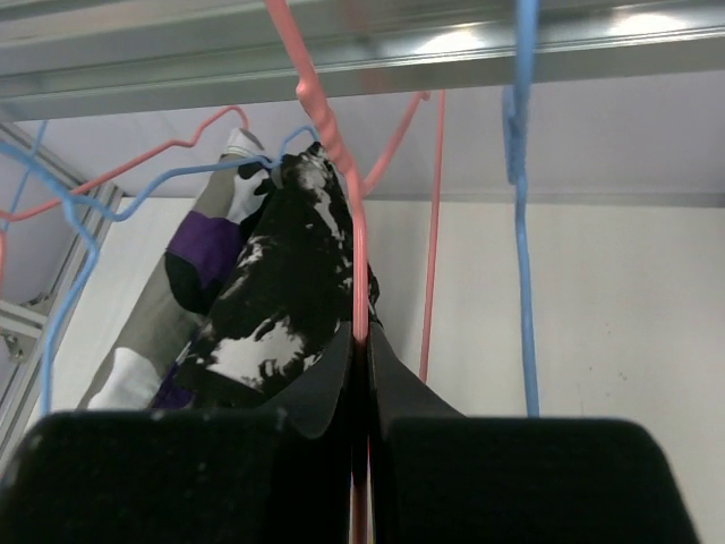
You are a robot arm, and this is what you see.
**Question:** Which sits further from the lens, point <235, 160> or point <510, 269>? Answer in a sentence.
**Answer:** Point <510, 269> is deeper.

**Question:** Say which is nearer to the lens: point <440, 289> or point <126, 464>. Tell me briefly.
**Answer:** Point <126, 464>, I think.

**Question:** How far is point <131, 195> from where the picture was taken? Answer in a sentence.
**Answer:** Its depth is about 867mm.

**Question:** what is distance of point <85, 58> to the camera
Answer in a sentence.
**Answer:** It's 154mm away.

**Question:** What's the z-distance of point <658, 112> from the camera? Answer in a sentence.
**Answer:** That's 480mm.

